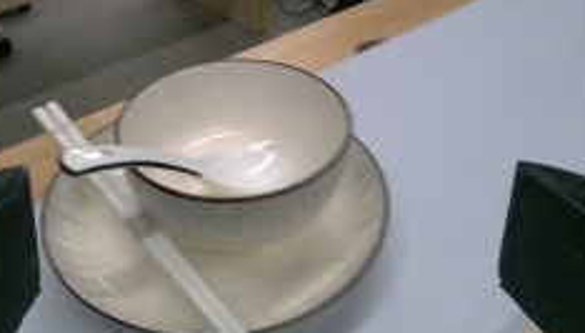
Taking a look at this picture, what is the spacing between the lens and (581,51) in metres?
0.469

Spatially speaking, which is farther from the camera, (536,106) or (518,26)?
(518,26)

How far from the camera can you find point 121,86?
5.188 feet

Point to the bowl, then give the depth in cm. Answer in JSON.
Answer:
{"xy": [233, 146], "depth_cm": 30.9}

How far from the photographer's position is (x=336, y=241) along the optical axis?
287 millimetres

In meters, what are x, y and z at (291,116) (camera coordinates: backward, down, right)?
(-0.303, -0.028, -0.002)

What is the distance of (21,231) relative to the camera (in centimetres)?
8.3

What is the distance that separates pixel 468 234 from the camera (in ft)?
1.026

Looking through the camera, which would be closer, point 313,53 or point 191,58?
point 313,53

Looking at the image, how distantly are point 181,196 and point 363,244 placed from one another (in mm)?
96

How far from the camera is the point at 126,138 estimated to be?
25.8cm

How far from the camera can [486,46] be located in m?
0.474

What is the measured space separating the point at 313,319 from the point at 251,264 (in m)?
0.041

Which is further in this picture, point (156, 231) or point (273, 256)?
point (273, 256)

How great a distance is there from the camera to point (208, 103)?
30.2 cm

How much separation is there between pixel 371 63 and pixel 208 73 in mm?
184

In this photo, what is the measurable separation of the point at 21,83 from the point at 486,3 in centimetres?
146.6

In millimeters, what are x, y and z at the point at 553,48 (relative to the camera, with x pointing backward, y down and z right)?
(-471, -95, 208)
